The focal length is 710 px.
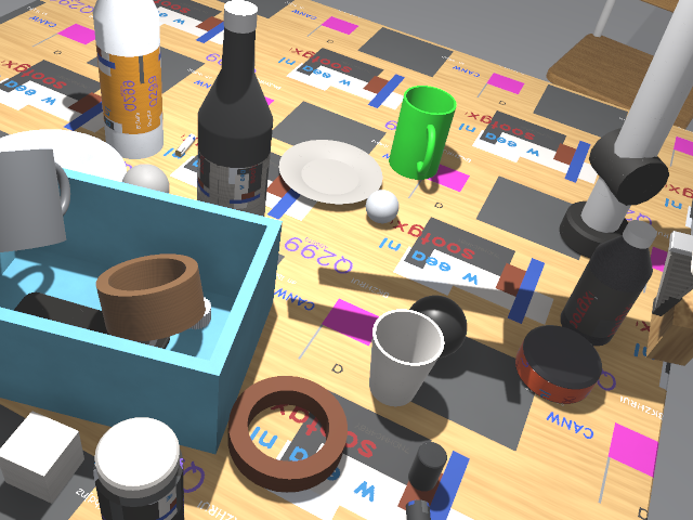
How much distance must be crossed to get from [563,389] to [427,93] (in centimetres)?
45.4

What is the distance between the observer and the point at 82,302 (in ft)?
2.459

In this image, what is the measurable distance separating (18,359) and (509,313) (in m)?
0.527

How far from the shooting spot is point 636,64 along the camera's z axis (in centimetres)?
233.5

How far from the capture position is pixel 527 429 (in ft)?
2.371

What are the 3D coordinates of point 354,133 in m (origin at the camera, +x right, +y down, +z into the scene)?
(0.012, -0.188, 1.060)

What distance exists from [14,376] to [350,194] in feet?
1.549

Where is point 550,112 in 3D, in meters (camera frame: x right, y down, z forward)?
(0.340, -0.246, 1.191)

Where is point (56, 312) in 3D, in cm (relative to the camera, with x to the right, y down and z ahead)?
(-29.8, 5.4, 72.5)

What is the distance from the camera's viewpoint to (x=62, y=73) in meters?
1.062

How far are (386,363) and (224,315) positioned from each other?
0.199 metres

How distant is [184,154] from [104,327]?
0.325m

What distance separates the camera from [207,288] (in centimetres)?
78.4

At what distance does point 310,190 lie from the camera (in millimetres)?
932

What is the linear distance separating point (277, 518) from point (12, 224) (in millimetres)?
342

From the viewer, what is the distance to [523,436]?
0.716 metres

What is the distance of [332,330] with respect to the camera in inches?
30.61

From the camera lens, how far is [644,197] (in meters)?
0.871
